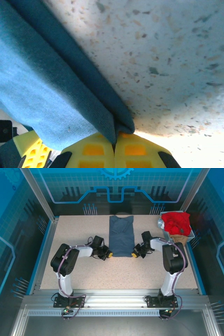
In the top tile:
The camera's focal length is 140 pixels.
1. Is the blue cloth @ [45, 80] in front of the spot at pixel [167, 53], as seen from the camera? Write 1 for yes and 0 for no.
0
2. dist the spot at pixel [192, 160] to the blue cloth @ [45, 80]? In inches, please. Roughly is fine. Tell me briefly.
Roughly 4 inches.
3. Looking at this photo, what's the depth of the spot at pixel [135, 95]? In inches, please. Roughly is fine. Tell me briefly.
Maybe 3 inches.
